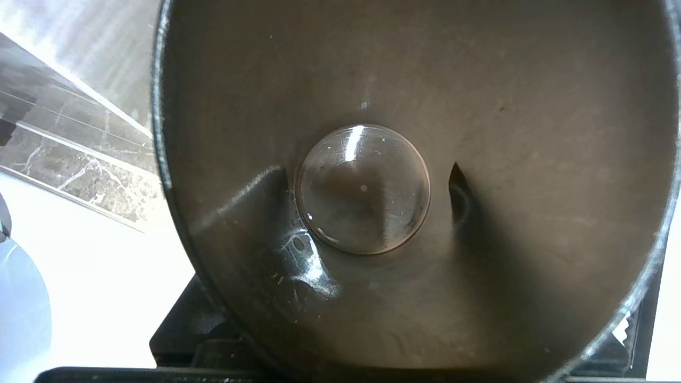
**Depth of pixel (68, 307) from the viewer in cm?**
45.1

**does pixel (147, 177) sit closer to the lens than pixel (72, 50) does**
No

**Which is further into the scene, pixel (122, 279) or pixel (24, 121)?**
pixel (24, 121)

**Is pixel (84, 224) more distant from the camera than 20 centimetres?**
Yes

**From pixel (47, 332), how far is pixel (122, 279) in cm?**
11.3

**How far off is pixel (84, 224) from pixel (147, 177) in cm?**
10.3

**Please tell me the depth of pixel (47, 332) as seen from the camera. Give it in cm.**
44.8

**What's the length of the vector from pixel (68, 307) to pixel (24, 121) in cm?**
32.4

